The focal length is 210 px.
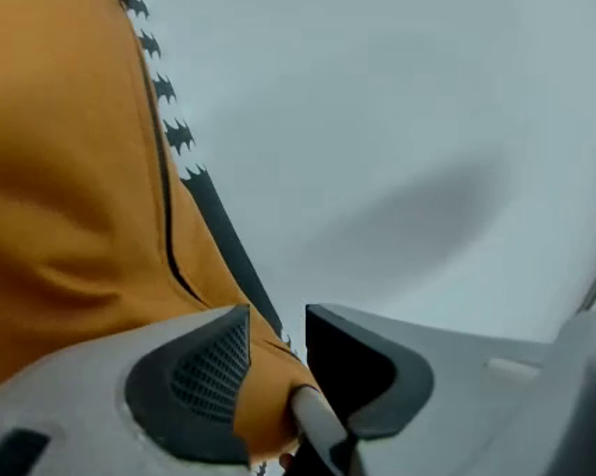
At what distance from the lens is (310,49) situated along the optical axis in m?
0.210

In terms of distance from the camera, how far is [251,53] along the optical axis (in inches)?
8.12

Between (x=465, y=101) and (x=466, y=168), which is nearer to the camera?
(x=465, y=101)

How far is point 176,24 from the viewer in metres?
0.169

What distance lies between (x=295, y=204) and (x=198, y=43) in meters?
0.273

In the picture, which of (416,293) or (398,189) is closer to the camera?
(398,189)

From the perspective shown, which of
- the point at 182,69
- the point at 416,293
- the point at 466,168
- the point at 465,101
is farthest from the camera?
the point at 416,293

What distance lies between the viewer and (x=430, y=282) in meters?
0.439

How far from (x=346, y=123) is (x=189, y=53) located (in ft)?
0.797

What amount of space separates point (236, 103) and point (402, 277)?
1.431 feet

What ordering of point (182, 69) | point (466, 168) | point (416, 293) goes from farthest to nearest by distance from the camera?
point (416, 293)
point (466, 168)
point (182, 69)

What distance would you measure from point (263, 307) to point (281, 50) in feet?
1.355

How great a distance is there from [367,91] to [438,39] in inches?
6.17

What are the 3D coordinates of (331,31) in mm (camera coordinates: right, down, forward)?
(51, -268, 198)

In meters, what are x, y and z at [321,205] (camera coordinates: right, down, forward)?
(0.037, -0.050, 0.326)

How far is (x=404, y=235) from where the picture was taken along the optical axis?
36.8cm

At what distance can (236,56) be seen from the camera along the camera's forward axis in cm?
20.6

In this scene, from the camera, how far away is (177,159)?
22.6cm

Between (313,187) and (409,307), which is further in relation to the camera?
(409,307)

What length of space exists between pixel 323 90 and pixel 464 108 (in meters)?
0.244

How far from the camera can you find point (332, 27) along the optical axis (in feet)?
0.640

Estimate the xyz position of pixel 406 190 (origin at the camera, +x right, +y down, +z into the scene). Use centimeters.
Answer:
(18.1, -7.4, 32.4)

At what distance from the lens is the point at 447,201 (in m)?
0.342
